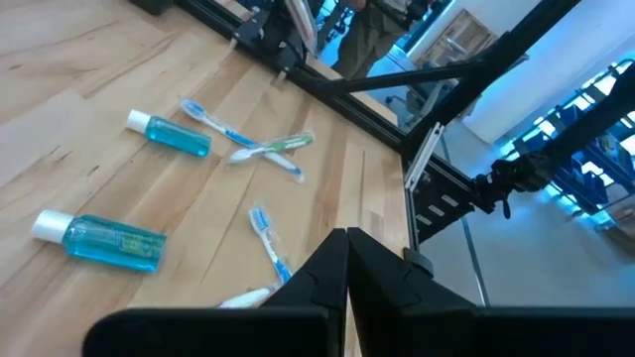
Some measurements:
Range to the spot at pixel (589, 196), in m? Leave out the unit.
4.30

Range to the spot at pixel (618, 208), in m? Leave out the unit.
4.22

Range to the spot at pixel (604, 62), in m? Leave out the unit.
3.55

